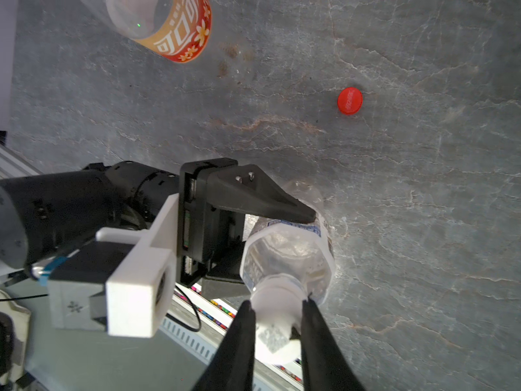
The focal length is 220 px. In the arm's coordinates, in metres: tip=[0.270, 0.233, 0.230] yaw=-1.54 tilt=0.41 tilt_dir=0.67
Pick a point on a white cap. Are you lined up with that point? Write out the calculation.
White cap: pixel (277, 297)
Where the gripper would land: (277, 315)
Error right in the image ≈ -0.001 m
Error up in the image ≈ 0.004 m
Image right, in the arm's axes = (cos(yaw), sin(yaw)) = (cos(-1.54), sin(-1.54)) = (0.031, -1.000)
Image up, in the arm's axes = (-sin(yaw), cos(yaw)) = (1.000, 0.031)
Move = error right · image right + error up · image up = -0.001 · (0.031, -1.000) + 0.004 · (1.000, 0.031) = (0.004, 0.001) m
Goal = tip + move = (0.270, 0.233) + (0.004, 0.001) = (0.274, 0.234) m
Length of the move = √(0.004² + 0.001²) = 0.004 m
Lined up (within 0.02 m)? 0.004 < 0.02, so yes
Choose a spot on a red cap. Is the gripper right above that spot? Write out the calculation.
Red cap: pixel (351, 96)
Where the gripper would land: (277, 315)
Error right in the image ≈ 0.038 m
Error up in the image ≈ 0.130 m
Image right, in the arm's axes = (cos(yaw), sin(yaw)) = (cos(-1.54), sin(-1.54)) = (0.031, -1.000)
Image up, in the arm's axes = (-sin(yaw), cos(yaw)) = (1.000, 0.031)
Move = error right · image right + error up · image up = 0.038 · (0.031, -1.000) + 0.130 · (1.000, 0.031) = (0.131, -0.034) m
Goal = tip + move = (0.270, 0.233) + (0.131, -0.034) = (0.401, 0.199) m
Length of the move = √(0.131² + (-0.034)²) = 0.135 m
Lined up (within 0.02 m)? 0.135 ≥ 0.02, so no
